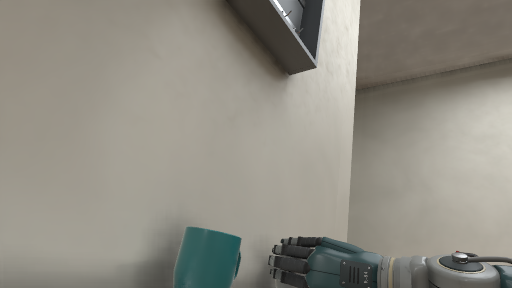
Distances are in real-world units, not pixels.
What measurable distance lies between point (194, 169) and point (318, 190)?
41.4 cm

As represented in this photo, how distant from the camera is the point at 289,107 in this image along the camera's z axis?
0.630 meters

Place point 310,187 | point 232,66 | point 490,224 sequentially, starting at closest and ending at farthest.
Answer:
point 232,66 → point 310,187 → point 490,224

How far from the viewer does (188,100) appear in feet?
1.303

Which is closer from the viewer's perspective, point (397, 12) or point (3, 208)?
point (3, 208)

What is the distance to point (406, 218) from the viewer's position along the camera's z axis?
1913 millimetres

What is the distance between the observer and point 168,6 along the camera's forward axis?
38.4 cm

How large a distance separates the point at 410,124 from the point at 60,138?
2372mm

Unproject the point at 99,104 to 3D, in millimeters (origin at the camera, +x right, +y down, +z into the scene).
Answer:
(-171, -43, 299)

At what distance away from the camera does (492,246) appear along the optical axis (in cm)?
159.7

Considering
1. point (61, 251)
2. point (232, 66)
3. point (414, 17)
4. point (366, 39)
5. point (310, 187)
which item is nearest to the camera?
point (61, 251)

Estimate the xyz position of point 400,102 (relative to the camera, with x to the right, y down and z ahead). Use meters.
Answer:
(1.211, -0.348, 2.287)

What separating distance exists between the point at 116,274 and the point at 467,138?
2.283 meters

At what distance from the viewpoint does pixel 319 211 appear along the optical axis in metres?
0.706

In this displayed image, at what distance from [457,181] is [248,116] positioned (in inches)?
75.66

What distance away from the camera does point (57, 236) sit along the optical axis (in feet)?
0.846

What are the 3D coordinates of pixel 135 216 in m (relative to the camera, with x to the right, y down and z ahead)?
(-0.141, 0.085, 0.319)

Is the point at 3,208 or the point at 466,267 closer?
the point at 3,208

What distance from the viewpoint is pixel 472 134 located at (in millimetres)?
1887

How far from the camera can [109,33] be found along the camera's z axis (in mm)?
314

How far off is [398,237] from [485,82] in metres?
1.284

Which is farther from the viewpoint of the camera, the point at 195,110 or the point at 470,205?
the point at 470,205

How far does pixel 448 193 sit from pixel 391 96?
918 mm
